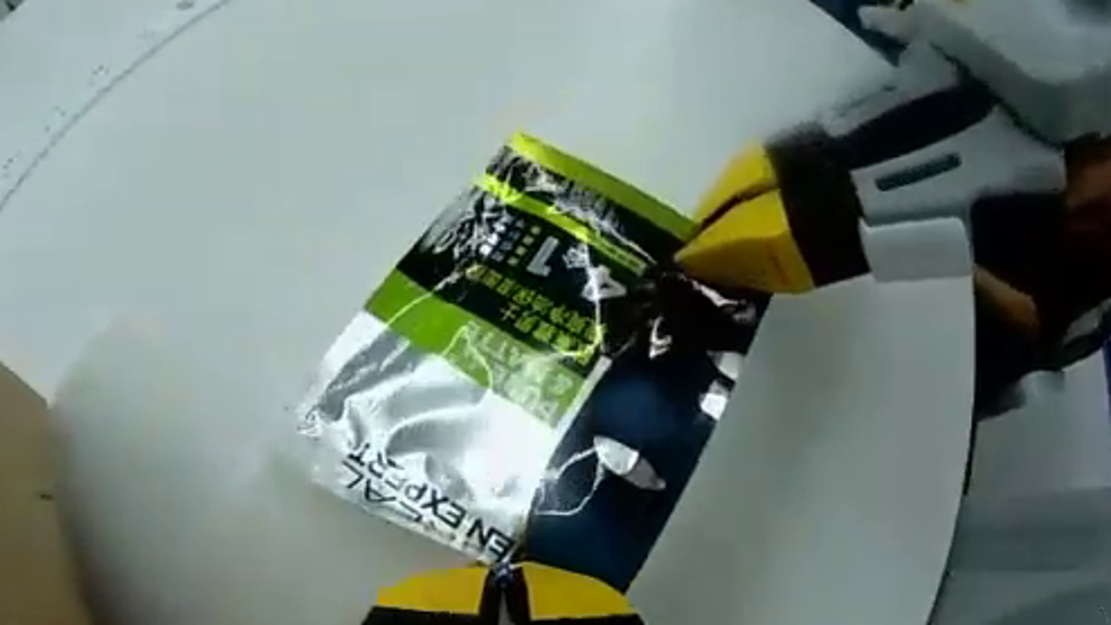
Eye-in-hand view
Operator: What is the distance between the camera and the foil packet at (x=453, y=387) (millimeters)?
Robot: Close to 134 millimeters.
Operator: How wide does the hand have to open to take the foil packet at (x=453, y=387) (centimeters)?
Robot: Close to 7.2 centimeters.
